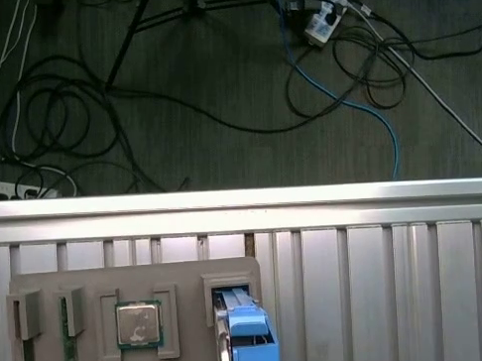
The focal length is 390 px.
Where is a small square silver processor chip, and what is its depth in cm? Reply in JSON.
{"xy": [138, 317], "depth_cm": 30.9}
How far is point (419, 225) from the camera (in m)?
0.336
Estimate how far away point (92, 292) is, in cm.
31.8
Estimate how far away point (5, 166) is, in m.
1.160
